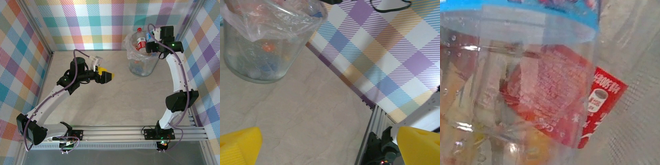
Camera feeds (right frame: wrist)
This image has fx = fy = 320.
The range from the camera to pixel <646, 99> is 210 mm.
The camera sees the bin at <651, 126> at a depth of 195 mm.
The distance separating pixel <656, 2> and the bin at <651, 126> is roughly 82 mm.
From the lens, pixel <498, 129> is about 114 mm away.
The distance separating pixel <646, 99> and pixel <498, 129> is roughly 124 mm.
